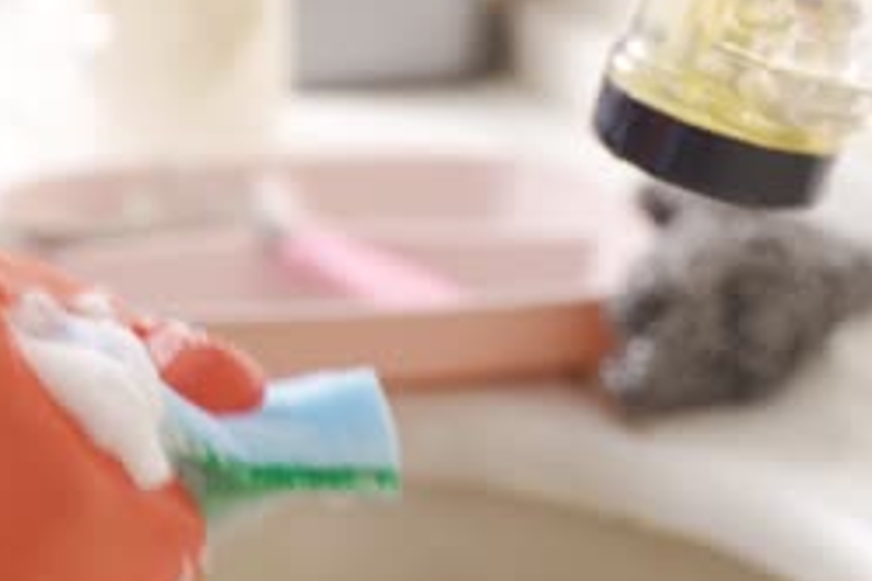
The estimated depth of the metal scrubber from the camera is 0.994 meters.
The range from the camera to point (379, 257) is 1.125 meters.
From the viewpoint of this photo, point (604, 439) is 0.987 meters away.
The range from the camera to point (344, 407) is 0.779 meters.
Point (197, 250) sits 1.134 meters from the camera.
